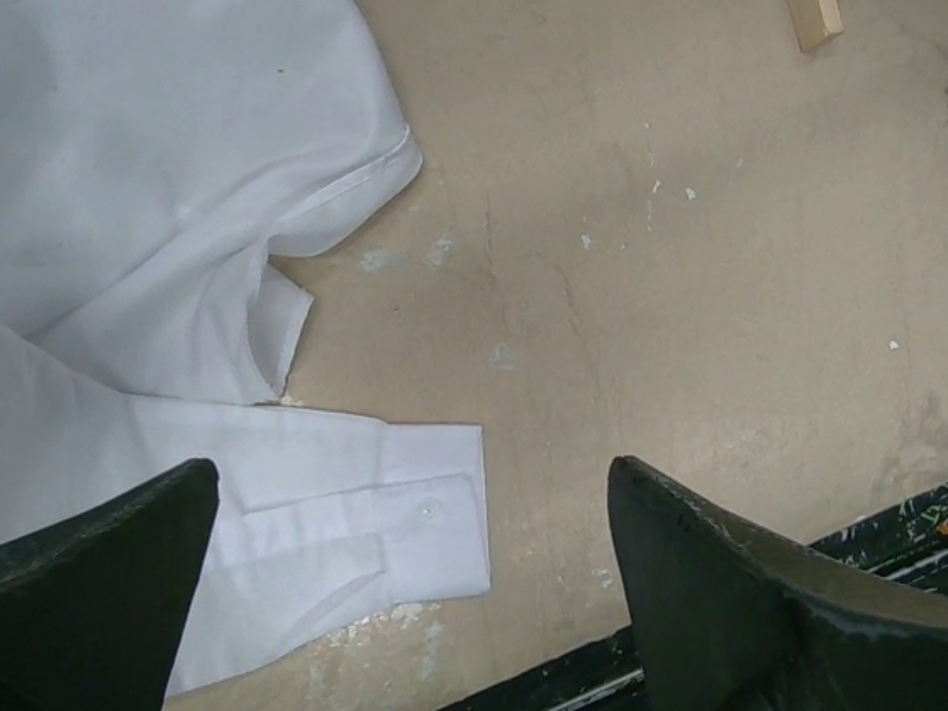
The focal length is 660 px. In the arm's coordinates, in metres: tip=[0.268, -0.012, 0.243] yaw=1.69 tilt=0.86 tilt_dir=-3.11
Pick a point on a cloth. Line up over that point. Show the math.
Cloth: at (131, 126)
Going straight down, the gripper lands at: (389, 415)
Gap right in the picture ≈ -0.127 m
Gap up in the picture ≈ 0.144 m
Picture right, in the arm's axes = (cos(yaw), sin(yaw)) = (cos(1.69), sin(1.69)) = (-0.119, 0.993)
Picture up, in the arm's axes = (-sin(yaw), cos(yaw)) = (-0.993, -0.119)
Move = gap right × picture right + gap up × picture up = -0.127 × (-0.119, 0.993) + 0.144 × (-0.993, -0.119) = (-0.128, -0.143) m
Goal = tip + move = (0.268, -0.012) + (-0.128, -0.143) = (0.140, -0.155) m
Length of the move = √((-0.128)² + (-0.143)²) = 0.192 m
Lined up already (within 0.02 m)? 0.192 ≥ 0.02, so no
